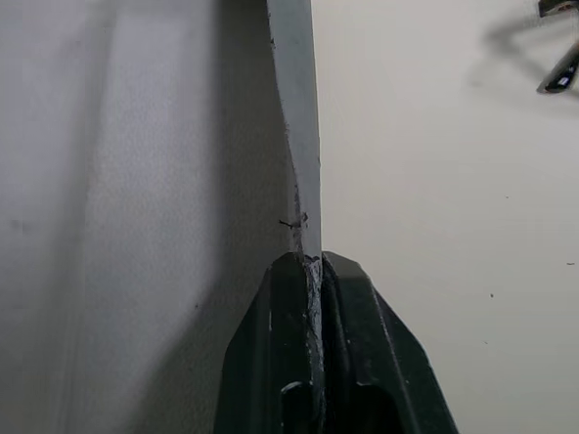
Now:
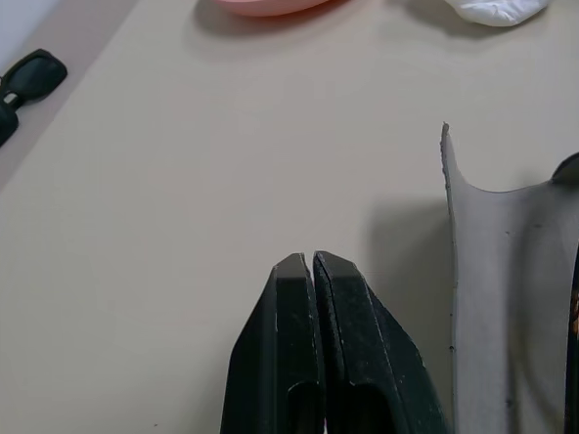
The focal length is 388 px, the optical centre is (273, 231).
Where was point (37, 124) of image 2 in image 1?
out of view
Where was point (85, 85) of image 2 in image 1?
out of view
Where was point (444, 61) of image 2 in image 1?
out of view
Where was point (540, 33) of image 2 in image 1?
out of view
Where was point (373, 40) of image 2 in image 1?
out of view
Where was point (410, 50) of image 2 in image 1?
out of view
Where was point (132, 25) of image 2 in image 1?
out of view
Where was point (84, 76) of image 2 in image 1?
out of view
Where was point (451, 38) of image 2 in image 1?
out of view
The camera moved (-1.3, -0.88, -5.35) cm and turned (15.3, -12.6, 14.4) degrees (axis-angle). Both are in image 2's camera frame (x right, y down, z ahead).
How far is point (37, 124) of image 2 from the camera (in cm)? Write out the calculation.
In image 1: out of view, so can't triangulate
Depth ≈ 37.8 cm
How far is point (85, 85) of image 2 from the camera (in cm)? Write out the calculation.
In image 1: out of view, so can't triangulate
Depth ≈ 38.3 cm
